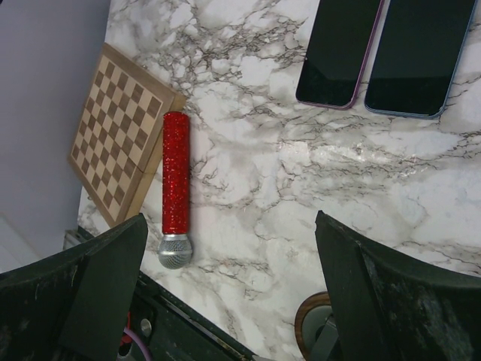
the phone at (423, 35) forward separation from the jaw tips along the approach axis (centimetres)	19.3
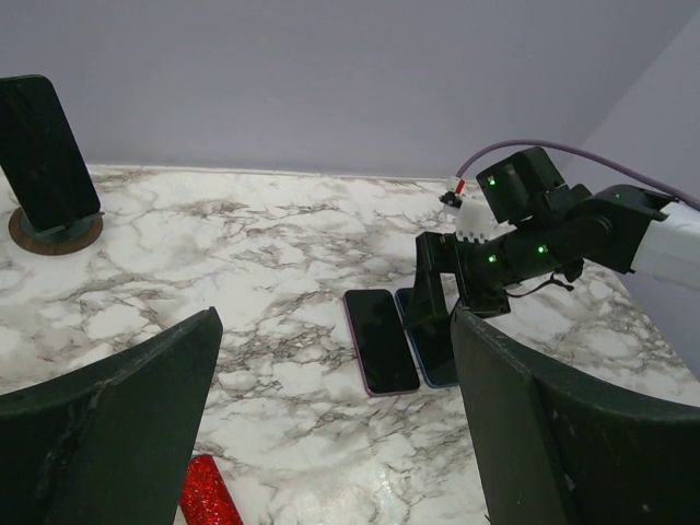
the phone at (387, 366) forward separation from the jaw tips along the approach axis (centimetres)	16.0
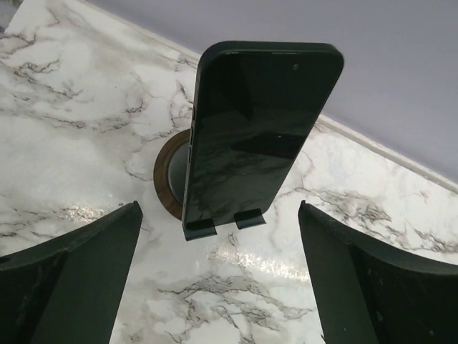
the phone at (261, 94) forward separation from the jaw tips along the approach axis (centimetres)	3.0
